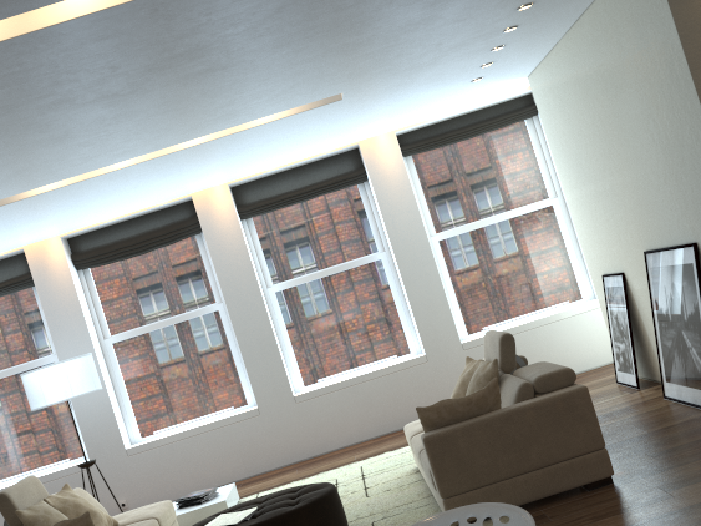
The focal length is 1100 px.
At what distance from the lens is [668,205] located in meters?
7.81

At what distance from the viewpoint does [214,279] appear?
39.1 feet

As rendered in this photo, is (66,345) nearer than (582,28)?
No

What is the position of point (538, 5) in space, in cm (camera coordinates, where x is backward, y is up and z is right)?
(-760, 176, 128)

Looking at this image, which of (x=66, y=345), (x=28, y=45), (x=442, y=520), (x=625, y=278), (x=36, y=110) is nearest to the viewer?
(x=442, y=520)

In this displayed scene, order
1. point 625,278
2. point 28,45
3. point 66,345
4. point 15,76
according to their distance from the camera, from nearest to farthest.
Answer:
point 28,45, point 15,76, point 625,278, point 66,345

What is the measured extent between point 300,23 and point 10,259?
6.76 metres

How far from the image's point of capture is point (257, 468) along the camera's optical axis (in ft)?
37.7

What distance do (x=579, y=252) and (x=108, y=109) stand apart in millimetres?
6672

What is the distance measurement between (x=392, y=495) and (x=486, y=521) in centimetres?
175

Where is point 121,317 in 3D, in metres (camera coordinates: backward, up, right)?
(-11.89, -0.59, -2.48)

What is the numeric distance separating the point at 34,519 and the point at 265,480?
4.06 metres

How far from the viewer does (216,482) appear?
11.5m

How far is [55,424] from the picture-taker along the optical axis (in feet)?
38.7

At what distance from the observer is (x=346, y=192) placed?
39.3ft

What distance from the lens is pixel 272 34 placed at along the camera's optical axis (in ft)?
20.1

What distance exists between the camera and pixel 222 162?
32.9 ft

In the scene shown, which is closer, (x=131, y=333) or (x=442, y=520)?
(x=442, y=520)

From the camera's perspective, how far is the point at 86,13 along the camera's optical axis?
482 centimetres

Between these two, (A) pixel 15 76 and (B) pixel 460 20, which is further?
(B) pixel 460 20

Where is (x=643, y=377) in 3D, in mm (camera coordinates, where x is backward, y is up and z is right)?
(-9882, -1019, 2615)

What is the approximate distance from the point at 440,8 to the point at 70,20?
2675 millimetres

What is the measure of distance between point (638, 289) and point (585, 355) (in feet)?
8.30
